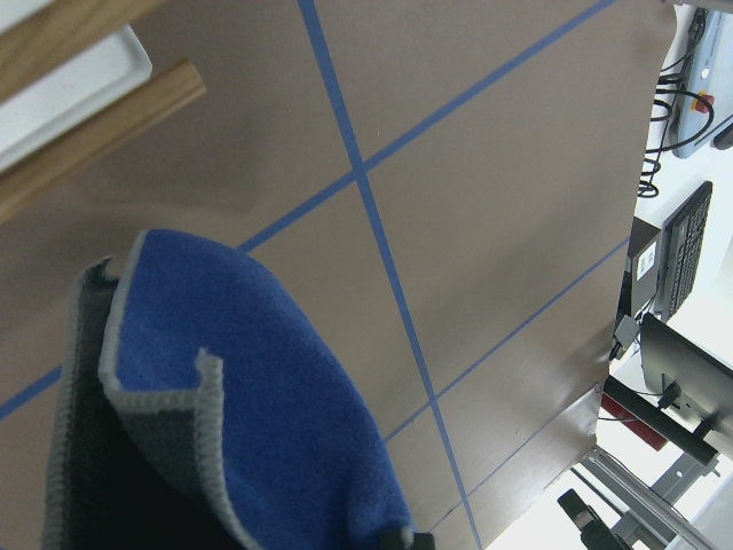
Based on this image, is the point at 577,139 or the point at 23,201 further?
the point at 577,139

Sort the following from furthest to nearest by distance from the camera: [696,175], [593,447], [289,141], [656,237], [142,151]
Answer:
[593,447] > [696,175] > [656,237] > [289,141] > [142,151]

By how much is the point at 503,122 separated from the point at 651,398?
110.9 cm

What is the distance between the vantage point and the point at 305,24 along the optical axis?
33.6 cm

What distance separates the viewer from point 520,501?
1.298 metres

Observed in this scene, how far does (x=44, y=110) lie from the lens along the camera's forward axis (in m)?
0.277

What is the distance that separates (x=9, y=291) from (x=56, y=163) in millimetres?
160

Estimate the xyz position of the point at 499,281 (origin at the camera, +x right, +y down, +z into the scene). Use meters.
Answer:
(0.164, 0.004, 0.658)

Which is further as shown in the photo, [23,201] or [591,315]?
[591,315]

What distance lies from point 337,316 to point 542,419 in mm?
710

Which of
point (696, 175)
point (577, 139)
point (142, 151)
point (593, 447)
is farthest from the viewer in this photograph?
point (593, 447)

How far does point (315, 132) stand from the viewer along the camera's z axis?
38.4 cm

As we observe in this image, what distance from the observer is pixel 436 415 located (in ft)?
2.481

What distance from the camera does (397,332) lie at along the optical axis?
586mm

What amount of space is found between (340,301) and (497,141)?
0.706ft

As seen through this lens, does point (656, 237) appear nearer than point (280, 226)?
No

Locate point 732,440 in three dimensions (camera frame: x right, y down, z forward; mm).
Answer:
(726, 323, 1053)

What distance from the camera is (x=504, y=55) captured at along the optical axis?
0.455m

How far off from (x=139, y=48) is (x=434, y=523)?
95.8 centimetres

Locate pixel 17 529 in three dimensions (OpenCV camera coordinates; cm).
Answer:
(-27.5, 19.8, 41.5)

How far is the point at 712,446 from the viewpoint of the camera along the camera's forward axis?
1161mm

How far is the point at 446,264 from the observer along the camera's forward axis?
1.874 feet

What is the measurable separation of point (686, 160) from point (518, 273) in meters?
0.620
